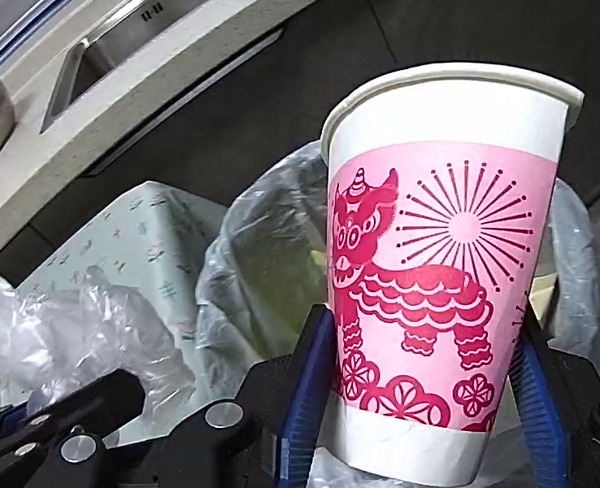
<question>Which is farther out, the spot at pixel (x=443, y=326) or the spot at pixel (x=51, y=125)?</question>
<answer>the spot at pixel (x=51, y=125)</answer>
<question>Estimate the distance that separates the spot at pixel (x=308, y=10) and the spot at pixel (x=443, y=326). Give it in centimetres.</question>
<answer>I'd say 53 cm.</answer>
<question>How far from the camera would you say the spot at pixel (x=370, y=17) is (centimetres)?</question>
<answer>About 57 cm.</answer>
